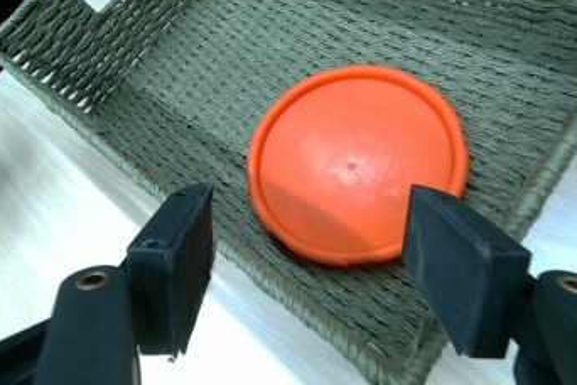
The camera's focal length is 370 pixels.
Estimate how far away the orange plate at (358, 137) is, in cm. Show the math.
Real span: about 14.7 cm
Opposite edges: (280, 236), (430, 86)
Span in the image = sqrt((430 - 280)^2 + (236 - 86)^2) = 212 px
Distance from the camera = focal length * real span / span in the image = 370 * 14.7 / 212 = 25.7 cm
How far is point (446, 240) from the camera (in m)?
0.08
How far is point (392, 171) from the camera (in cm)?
24.4
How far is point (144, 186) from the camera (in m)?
0.18
